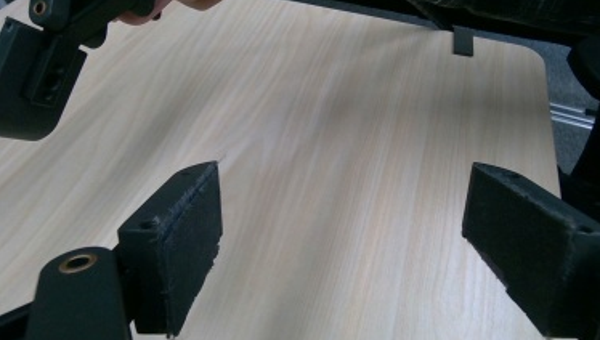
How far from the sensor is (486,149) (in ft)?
0.936

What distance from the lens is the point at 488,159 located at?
0.280 m

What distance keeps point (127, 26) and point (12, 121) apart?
0.306 m

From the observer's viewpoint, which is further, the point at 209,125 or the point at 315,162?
the point at 209,125

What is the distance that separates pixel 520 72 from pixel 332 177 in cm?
23.4

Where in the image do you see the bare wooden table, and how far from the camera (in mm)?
[350,130], 298 mm

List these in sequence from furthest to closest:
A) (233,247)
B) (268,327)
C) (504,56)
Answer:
(504,56) > (233,247) > (268,327)

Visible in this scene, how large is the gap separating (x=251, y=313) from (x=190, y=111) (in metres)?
0.184

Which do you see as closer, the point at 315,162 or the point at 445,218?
the point at 445,218

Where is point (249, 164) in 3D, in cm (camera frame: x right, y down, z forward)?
(-4.0, -0.5, 27.9)

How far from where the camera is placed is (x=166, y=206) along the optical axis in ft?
0.240

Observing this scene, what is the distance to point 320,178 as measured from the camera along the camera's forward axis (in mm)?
271

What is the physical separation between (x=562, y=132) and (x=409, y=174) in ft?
4.143

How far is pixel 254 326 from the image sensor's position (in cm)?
21.1

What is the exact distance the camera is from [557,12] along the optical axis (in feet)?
0.834

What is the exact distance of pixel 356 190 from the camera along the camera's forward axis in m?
0.265

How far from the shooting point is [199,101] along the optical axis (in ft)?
1.050

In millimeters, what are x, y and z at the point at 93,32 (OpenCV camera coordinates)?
(-88, -59, 150)
